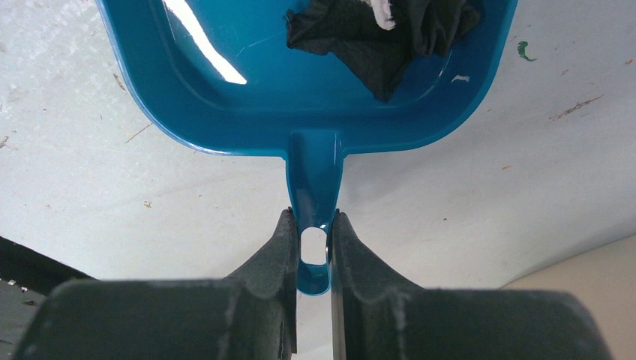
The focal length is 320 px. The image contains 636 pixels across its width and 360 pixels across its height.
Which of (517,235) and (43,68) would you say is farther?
(517,235)

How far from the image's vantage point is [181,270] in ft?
0.641

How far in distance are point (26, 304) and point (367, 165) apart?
0.221m

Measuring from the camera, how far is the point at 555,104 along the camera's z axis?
0.149 m

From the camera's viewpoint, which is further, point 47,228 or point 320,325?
point 320,325

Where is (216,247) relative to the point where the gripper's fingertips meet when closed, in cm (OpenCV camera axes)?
(-5.8, 2.1, 3.6)

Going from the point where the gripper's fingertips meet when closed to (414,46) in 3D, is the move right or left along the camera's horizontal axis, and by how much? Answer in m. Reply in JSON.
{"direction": "right", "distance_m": 0.032}

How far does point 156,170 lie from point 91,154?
1.03 inches

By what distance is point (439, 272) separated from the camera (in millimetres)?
229

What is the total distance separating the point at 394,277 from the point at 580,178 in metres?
0.168

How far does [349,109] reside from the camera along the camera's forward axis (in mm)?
133

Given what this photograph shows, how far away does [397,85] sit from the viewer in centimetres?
11.7

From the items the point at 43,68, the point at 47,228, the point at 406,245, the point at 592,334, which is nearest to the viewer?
the point at 592,334

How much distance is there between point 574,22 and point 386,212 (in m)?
0.117

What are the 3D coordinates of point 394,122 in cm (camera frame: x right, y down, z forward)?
(2.8, -2.2, 12.5)

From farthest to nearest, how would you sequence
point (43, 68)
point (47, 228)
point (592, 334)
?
point (47, 228) > point (43, 68) > point (592, 334)

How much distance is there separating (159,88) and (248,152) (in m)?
0.037

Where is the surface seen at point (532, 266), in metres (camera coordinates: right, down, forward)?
(0.157, 0.064, 0.238)

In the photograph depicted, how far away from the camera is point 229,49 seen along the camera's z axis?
0.387 feet

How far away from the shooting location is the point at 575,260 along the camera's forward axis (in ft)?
0.760

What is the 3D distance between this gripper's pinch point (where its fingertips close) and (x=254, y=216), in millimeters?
42

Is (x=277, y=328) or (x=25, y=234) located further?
(x=25, y=234)

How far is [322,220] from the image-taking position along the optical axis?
0.427ft

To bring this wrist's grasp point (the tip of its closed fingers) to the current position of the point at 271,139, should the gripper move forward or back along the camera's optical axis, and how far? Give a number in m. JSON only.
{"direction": "back", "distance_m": 0.032}

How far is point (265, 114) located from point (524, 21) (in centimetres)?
10.7

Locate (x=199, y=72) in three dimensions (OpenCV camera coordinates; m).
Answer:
(-0.046, -0.041, 0.122)

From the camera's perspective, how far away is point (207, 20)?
0.111 m
